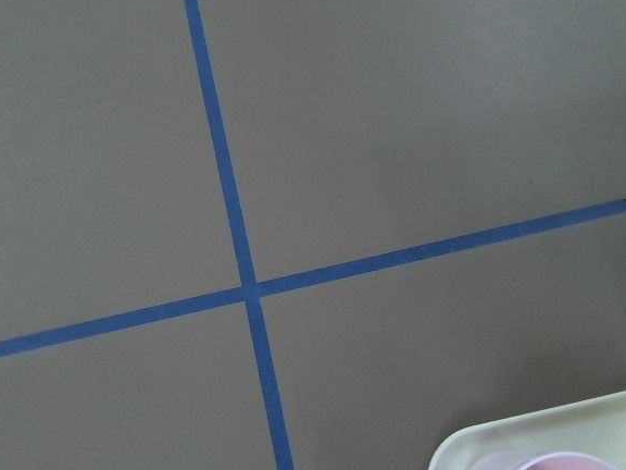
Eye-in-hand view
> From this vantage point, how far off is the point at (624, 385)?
315mm.
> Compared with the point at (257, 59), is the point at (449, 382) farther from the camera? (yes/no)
No.
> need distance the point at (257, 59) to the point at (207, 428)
260mm.
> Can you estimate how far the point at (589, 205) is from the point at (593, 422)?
144mm.
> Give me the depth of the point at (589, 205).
348mm.
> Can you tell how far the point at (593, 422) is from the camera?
306mm.
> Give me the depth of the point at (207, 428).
308mm.
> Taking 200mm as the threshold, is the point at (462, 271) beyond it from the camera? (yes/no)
Yes.
